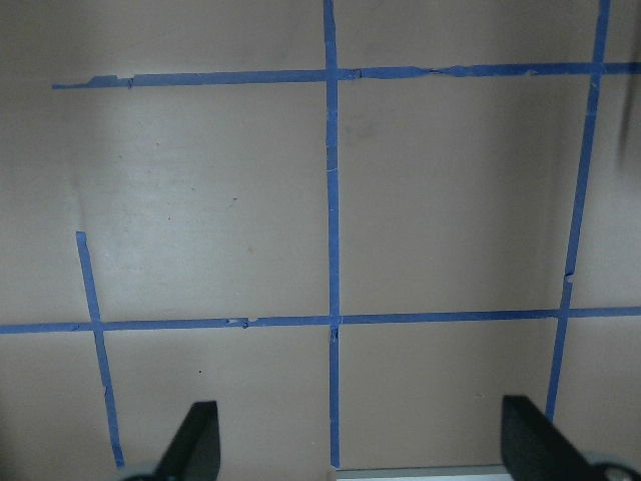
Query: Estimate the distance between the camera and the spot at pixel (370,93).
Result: I'd estimate 418 mm.
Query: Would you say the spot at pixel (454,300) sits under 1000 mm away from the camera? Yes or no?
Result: Yes.
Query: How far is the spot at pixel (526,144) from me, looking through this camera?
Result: I'd estimate 433 mm.
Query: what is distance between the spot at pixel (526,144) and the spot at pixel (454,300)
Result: It comes to 165 mm.
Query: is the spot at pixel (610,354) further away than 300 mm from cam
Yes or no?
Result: Yes.
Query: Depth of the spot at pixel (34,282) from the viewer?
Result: Somewhere near 466 mm.
